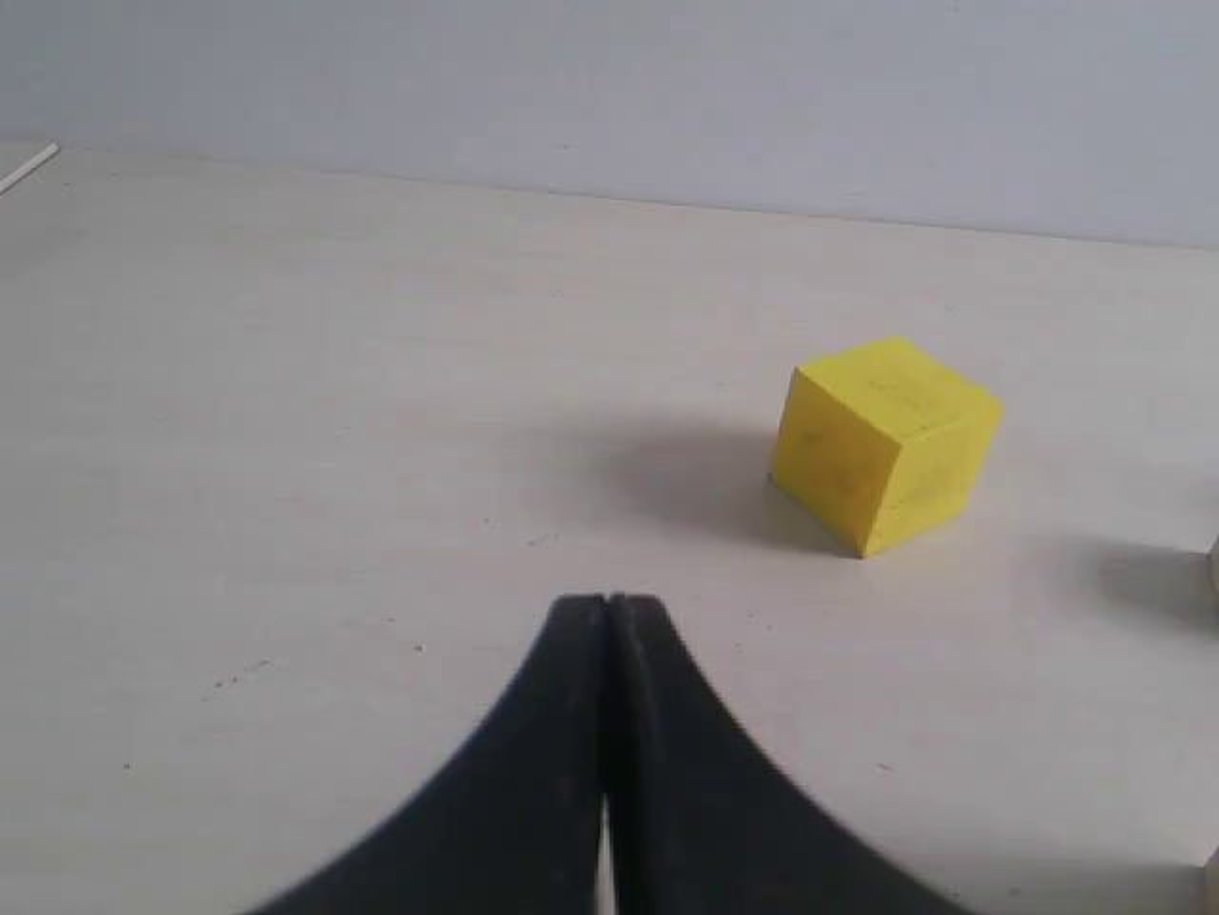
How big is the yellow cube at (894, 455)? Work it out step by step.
Actual size: about 9.3 cm
Opposite edges: (790, 390), (966, 500)
Size in the image = sqrt((966 - 790)^2 + (500 - 390)^2) = 208 px
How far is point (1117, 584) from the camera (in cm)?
38.8
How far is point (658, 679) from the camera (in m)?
0.09
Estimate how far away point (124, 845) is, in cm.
26.7
